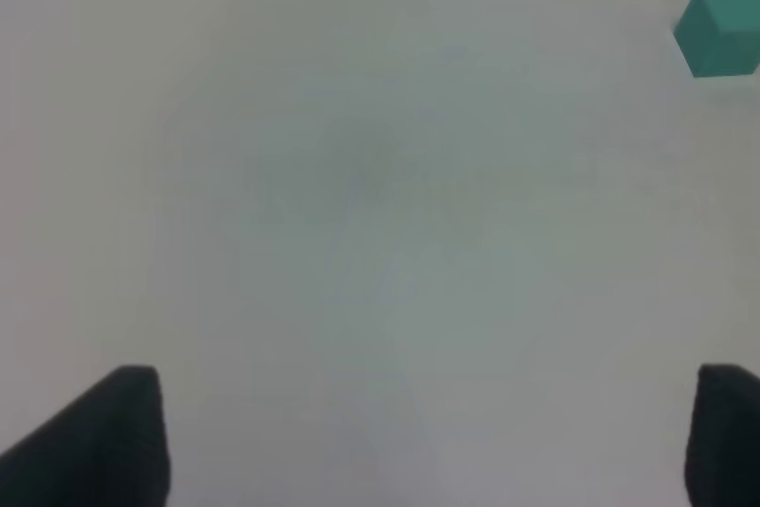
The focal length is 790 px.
Prompt: Checking: how far is the teal cube @ (729,28) from my camera right now? Roughly is fine. Spell it out.
Response: forty-seven centimetres

Prompt: Before grasping the teal cube @ (729,28), does the gripper need to go left? Answer yes or no.
Response: no

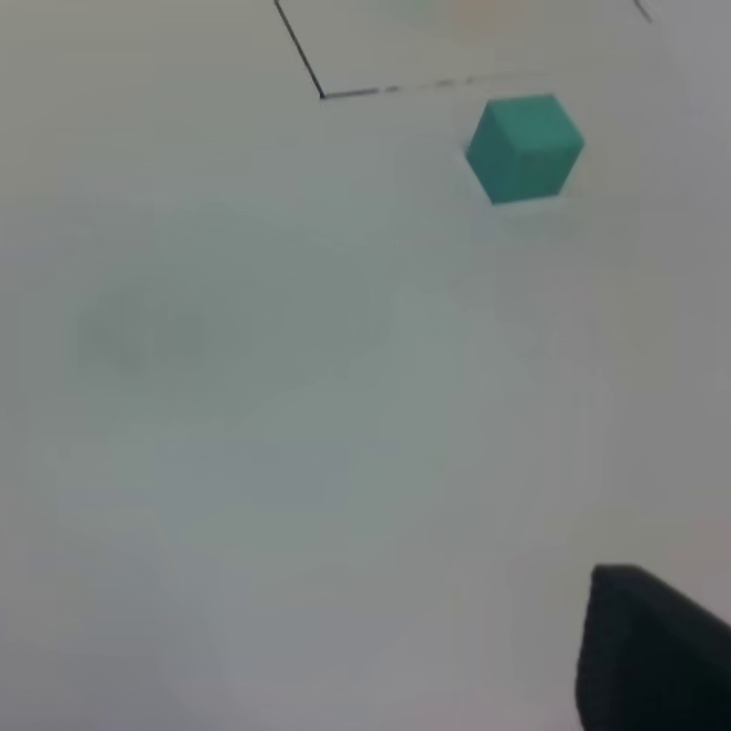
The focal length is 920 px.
Prompt: Checking: how far is the teal cube @ (527,145) from my camera right now? Roughly is fine. Spell it out.
Response: forty-eight centimetres

Prompt: Before grasping the teal cube @ (527,145), does the gripper need to go left? Answer yes or no.
Response: no

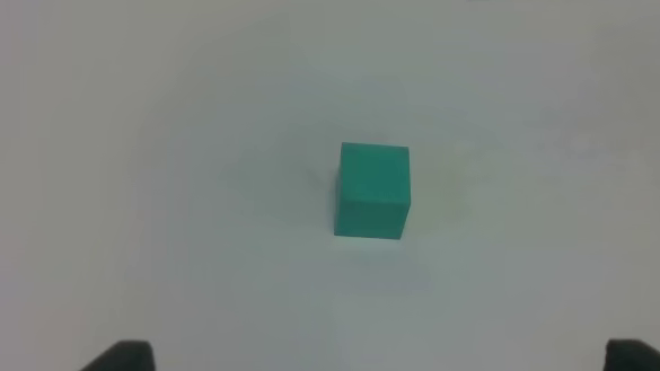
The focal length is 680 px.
Prompt: Checking: how far is the teal cube @ (375,175) from my camera right now? Roughly is fine. Spell it out.
Response: thirty-eight centimetres

